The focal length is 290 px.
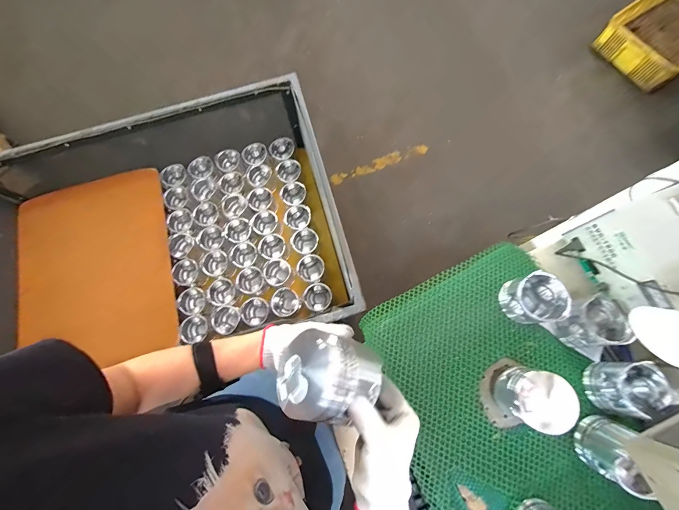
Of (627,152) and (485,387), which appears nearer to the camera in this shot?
(485,387)

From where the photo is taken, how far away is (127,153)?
980 mm

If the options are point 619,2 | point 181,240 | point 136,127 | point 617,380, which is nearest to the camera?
point 617,380

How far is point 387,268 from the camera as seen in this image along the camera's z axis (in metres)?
1.443

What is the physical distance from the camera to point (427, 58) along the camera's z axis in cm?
174.6

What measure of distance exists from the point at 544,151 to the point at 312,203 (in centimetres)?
164.2

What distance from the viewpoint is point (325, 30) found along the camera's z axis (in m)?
1.749

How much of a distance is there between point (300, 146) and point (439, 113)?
1255mm

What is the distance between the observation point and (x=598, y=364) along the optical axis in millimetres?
551

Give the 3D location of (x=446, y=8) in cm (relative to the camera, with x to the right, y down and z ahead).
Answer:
(59.1, -135.9, 159.4)

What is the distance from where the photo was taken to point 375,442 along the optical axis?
0.936 feet

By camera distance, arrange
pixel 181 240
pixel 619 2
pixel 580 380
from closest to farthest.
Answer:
1. pixel 580 380
2. pixel 181 240
3. pixel 619 2

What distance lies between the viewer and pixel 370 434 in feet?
0.941

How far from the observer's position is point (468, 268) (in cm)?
62.0

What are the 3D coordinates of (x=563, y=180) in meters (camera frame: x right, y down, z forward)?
(1.389, -0.462, 1.795)

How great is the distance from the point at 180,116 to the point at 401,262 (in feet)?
3.508

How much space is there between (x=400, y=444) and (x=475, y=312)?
37.5 cm

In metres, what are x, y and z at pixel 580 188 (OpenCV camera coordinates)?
(1.467, -0.403, 1.761)

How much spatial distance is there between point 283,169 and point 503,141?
158.5 cm

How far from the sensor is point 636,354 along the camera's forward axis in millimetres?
550

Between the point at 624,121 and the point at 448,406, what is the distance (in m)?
1.985

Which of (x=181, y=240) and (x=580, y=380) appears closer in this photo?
(x=580, y=380)

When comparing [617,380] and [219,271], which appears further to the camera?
[219,271]
